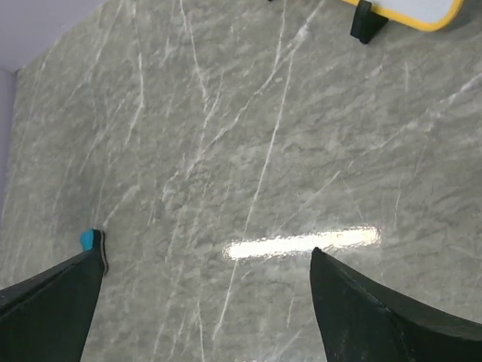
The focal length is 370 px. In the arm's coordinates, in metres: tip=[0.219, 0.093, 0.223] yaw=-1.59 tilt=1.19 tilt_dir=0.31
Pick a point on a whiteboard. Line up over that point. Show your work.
Whiteboard: pixel (426, 11)
Spot straight below the gripper: (370, 273)
Gap right in the picture ~ 0.070 m
Gap up in the picture ~ 0.207 m
Picture right, in the arm's axes = (cos(yaw), sin(yaw)) = (cos(-1.59), sin(-1.59)) = (-0.019, -1.000)
Picture up, in the arm's axes = (-sin(yaw), cos(yaw)) = (1.000, -0.019)
Move = gap right * picture right + gap up * picture up = 0.070 * (-0.019, -1.000) + 0.207 * (1.000, -0.019) = (0.206, -0.074) m
Goal = tip + move = (0.219, 0.093) + (0.206, -0.074) = (0.425, 0.019) m
Length of the move = sqrt(0.206**2 + (-0.074)**2) = 0.219 m
Lined up already (within 0.02 m)? 0.219 >= 0.02, so no
